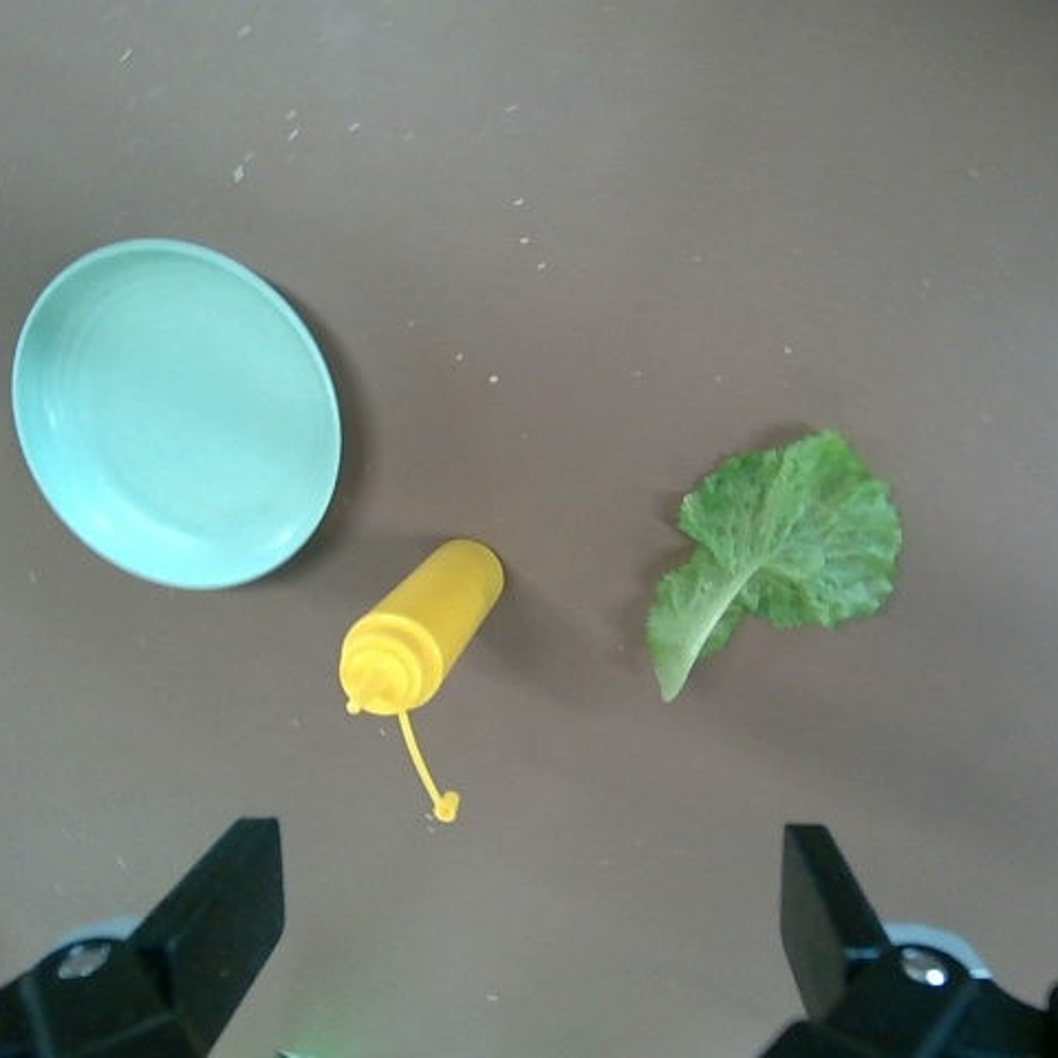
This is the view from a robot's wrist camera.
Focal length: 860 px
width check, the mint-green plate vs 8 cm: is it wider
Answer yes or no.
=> Yes
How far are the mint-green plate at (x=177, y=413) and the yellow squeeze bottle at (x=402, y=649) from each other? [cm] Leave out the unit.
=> 24.3
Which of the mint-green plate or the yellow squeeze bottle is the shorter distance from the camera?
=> yellow squeeze bottle
